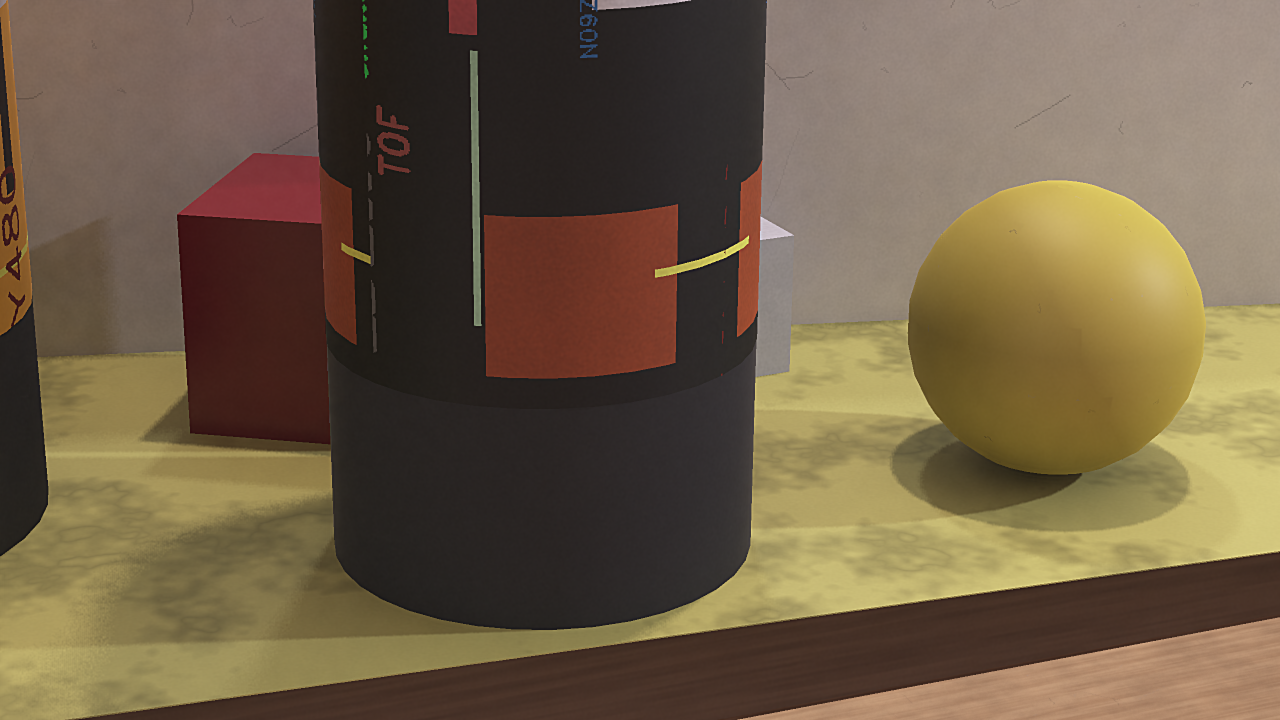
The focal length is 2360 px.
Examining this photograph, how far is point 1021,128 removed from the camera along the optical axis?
21.06 inches

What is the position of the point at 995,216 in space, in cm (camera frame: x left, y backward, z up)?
(-6.7, -44.3, 2.7)

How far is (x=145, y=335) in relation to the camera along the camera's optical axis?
52.0 centimetres

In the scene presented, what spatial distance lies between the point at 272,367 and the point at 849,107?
14.5 centimetres

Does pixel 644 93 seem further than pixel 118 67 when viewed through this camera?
No

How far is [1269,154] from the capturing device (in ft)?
1.793

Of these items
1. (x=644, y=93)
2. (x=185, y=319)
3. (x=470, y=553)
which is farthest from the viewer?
(x=185, y=319)

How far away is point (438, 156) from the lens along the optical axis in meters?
0.372

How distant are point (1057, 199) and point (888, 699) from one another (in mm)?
1551

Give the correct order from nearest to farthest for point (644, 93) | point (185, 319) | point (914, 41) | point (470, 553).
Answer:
point (644, 93) < point (470, 553) < point (185, 319) < point (914, 41)

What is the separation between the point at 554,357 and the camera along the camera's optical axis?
0.380 meters

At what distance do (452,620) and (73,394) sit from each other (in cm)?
13.6

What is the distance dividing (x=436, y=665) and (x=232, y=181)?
0.140 meters

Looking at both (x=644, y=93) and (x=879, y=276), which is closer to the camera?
(x=644, y=93)

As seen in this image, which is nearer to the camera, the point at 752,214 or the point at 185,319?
the point at 752,214

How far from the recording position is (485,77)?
14.37 inches

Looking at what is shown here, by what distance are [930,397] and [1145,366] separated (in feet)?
0.140

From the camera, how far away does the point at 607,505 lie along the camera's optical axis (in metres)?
0.392

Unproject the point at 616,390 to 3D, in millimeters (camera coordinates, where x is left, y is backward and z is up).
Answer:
(4, -385, -5)

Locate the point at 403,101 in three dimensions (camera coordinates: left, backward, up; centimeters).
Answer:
(3.7, -37.2, 4.1)

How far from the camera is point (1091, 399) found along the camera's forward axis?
1.419 feet

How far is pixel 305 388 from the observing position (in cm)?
46.9

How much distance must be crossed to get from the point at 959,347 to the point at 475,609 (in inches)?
4.17
